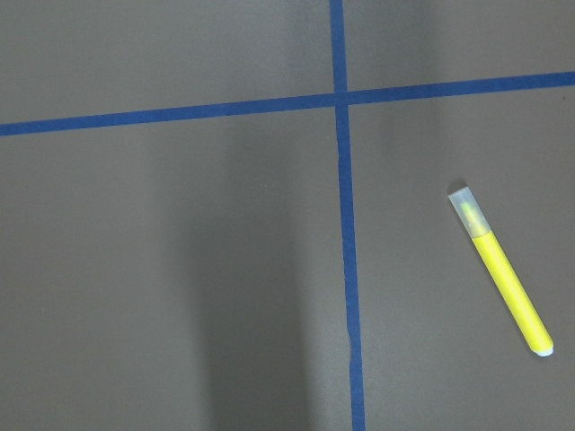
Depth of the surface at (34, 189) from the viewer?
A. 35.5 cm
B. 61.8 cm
A. 35.5 cm
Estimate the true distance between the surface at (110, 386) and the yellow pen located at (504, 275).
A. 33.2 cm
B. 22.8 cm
A. 33.2 cm
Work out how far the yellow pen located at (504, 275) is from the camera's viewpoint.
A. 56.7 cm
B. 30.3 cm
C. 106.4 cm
B. 30.3 cm
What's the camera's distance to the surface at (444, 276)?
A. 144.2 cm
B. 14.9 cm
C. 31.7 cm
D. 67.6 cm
C. 31.7 cm
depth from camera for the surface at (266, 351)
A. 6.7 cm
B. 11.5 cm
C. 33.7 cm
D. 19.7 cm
C. 33.7 cm
